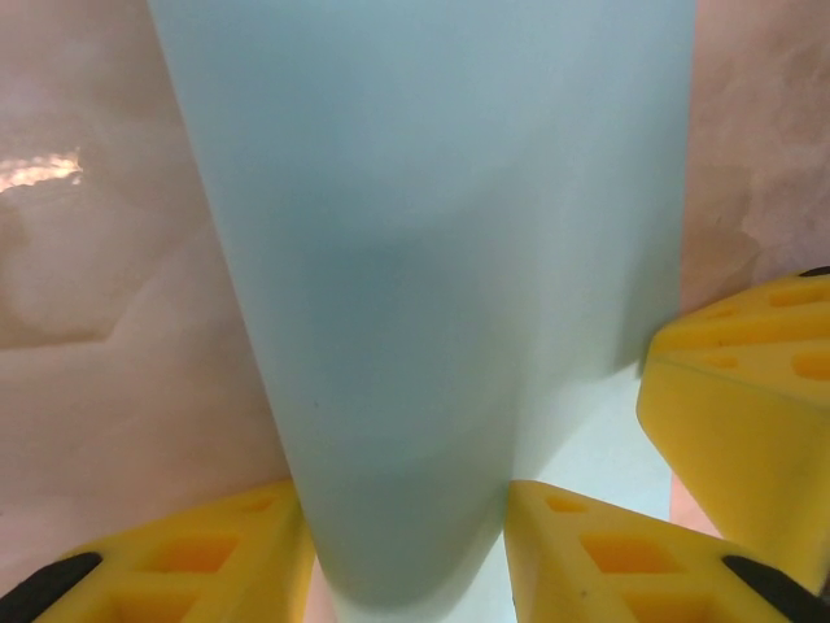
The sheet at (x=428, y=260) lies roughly 45 mm from the fingertips.
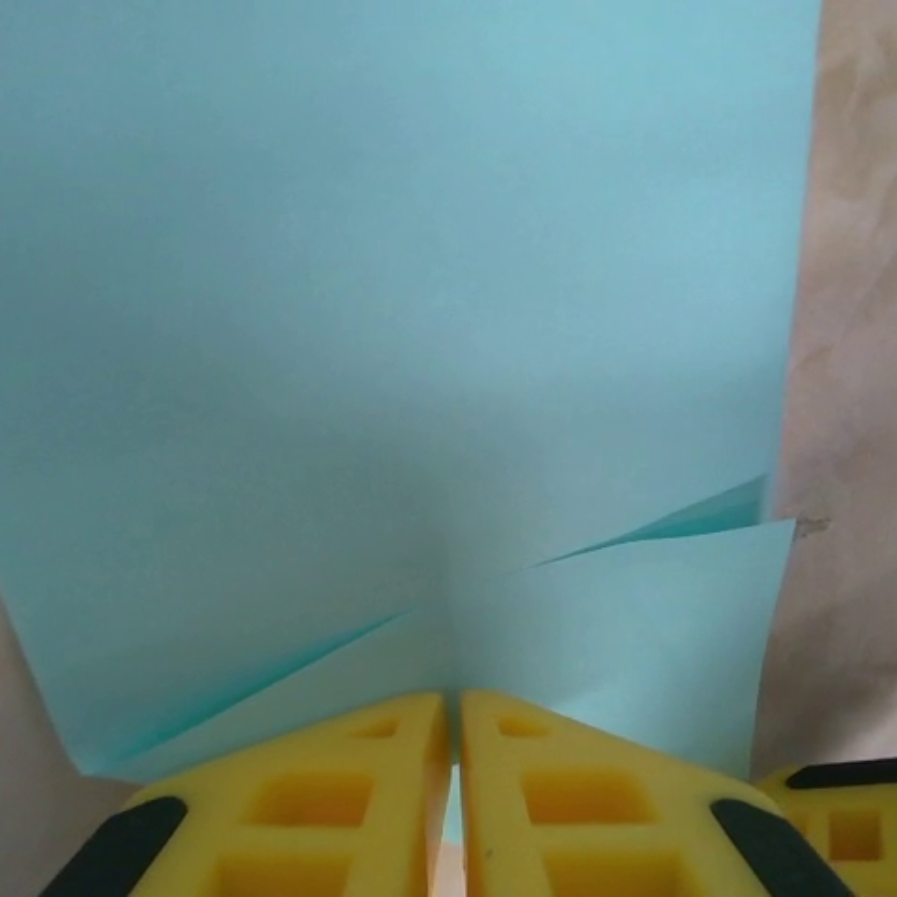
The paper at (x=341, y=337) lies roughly 52 mm from the fingertips.
